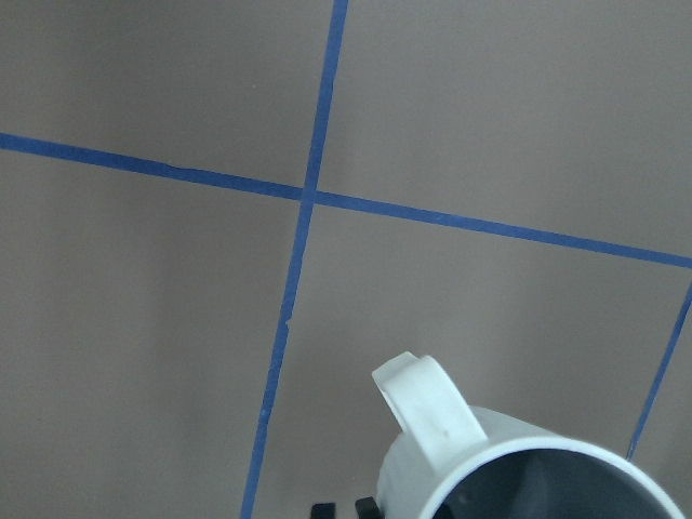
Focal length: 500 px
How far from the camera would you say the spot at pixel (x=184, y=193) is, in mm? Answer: 356
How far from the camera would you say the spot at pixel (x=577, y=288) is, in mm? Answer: 459
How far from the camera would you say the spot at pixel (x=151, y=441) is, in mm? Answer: 402
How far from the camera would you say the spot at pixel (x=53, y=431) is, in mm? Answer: 381
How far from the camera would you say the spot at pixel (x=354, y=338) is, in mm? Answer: 420
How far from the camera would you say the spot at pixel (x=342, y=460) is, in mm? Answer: 451
